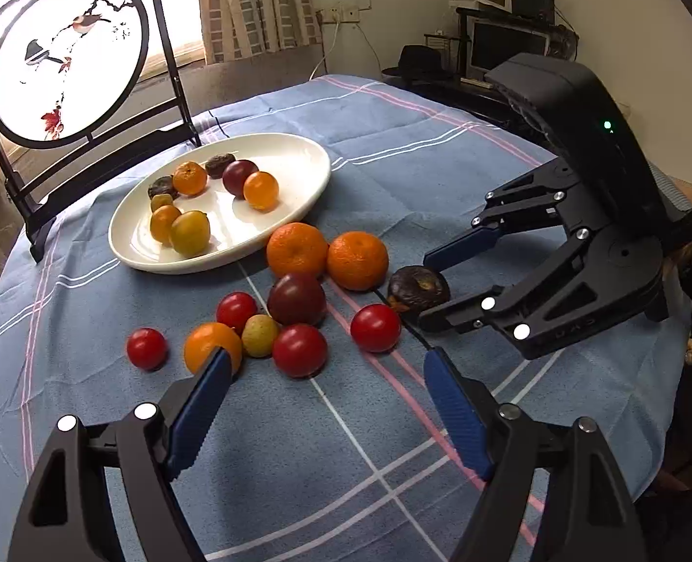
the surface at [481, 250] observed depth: 18.6 cm
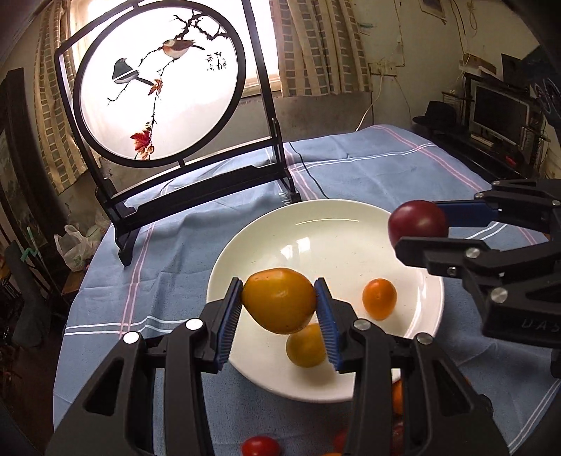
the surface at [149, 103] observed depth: 25.2 cm
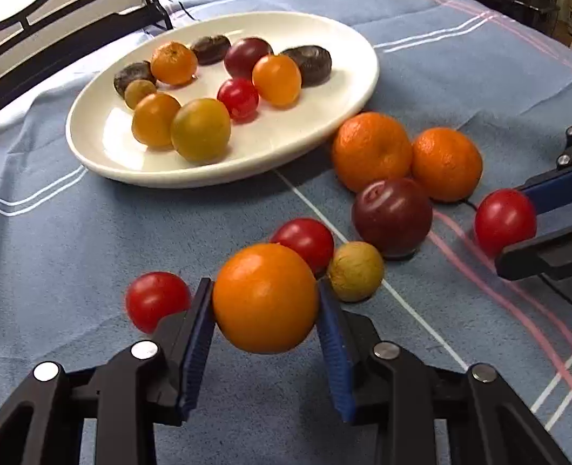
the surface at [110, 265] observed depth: 17.1 cm
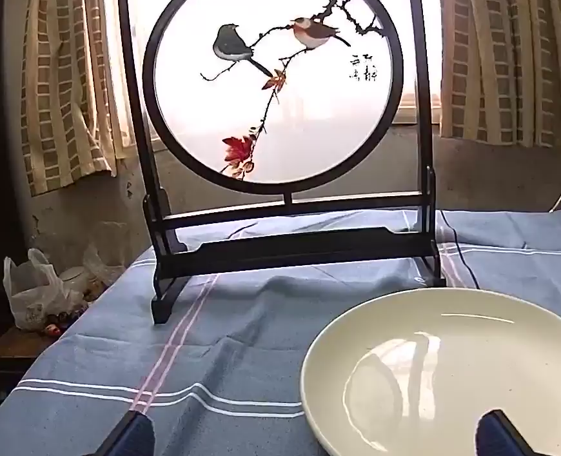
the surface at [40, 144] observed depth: 99.9 cm
